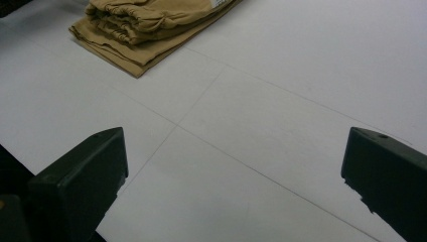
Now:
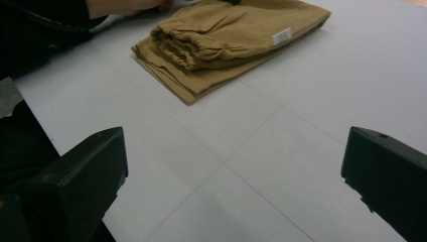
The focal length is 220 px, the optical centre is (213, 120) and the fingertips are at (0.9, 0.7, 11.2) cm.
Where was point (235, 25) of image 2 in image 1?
out of view
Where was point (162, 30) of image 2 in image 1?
[96, 8]
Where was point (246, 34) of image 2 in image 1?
[186, 1]
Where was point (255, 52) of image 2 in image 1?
[196, 18]
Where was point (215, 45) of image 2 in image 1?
[154, 15]
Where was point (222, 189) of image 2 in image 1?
[178, 148]
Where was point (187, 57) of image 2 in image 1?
[127, 31]
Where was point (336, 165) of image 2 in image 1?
[284, 110]
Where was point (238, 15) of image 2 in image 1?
out of view
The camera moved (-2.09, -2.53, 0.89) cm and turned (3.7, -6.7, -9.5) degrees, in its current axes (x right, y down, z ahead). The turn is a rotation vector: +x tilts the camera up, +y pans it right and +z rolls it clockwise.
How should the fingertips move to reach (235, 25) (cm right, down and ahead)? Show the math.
Match in image 1: out of view, so can't triangulate
Depth by eye ≈ 29.7 cm
Right of the camera = (x − centre x) × depth / focal length = (235 − 213) × 29.7 / 220 = 3.0 cm
Down from the camera = (y − centre y) × depth / focal length = (25 − 120) × 29.7 / 220 = -12.8 cm
Offset = (right, down, depth) − fingertips = (3.0, -12.8, 29.7) − (0.9, 0.7, 11.2) = (2.1, -13.5, 18.5) cm
Between the fingers? no
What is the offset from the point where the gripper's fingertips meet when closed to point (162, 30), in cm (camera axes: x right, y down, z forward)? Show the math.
Match in image 1: (96, 8)
Lens distortion: small
Corrected for the turn = (96, 8) rotated by (-3.7, 6.7, 9.5) degrees = (147, 16)
Disparity in x = 147 − 162 = -15 px
Pixels from centre = 147 − 213 = -66 px
Depth = (focal length × move right − pixels from centre × move ahead) / disparity = (220 × (-2.09) − (-66) × 0.89) / (-15) = (-459.8 − (-58.74)) / (-15) = -401.06 / (-15) = 26.7 cm
Right of the camera = (x − centre x) × depth / focal length = (162 − 213) × 26.7 / 220 = -6.2 cm
Down from the camera = (y − centre y) × depth / focal length = (30 − 120) × 26.7 / 220 = -10.9 cm
Offset = (right, down, depth) − fingertips = (-6.2, -10.9, 26.7) − (0.9, 0.7, 11.2) = (-7.1, -11.6, 15.5) cm
Between the fingers? no
